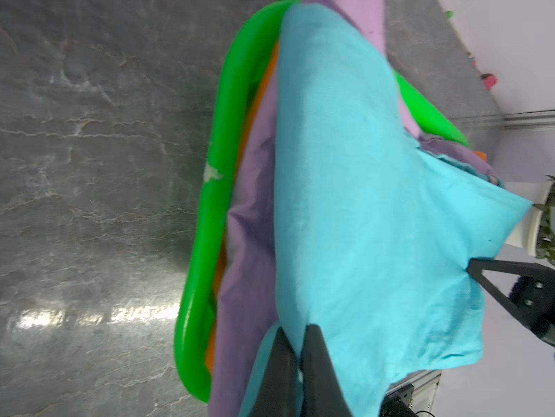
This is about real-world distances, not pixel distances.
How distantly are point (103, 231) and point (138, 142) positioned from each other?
72 mm

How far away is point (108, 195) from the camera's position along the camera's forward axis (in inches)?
7.53

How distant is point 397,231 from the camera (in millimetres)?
171

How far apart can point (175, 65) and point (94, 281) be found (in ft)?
0.583

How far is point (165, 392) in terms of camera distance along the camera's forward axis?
0.245 meters

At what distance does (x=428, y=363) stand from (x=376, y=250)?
7.63 inches

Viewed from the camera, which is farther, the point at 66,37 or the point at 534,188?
the point at 534,188

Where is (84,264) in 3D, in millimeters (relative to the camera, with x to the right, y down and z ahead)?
(-150, 41, 191)

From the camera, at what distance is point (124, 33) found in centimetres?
17.8

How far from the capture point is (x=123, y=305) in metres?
0.211

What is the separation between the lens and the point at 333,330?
125 millimetres

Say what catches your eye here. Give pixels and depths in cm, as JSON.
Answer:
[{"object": "teal cloth", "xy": [353, 180], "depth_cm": 11.6}, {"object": "basket", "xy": [208, 217], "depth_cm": 13.6}]

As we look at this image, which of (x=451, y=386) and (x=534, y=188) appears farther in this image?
(x=451, y=386)

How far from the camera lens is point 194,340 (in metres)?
0.143

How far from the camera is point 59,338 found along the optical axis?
192mm

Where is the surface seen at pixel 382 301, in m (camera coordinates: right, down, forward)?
(0.075, 0.062, 0.164)

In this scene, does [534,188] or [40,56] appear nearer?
[40,56]

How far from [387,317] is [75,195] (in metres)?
0.248
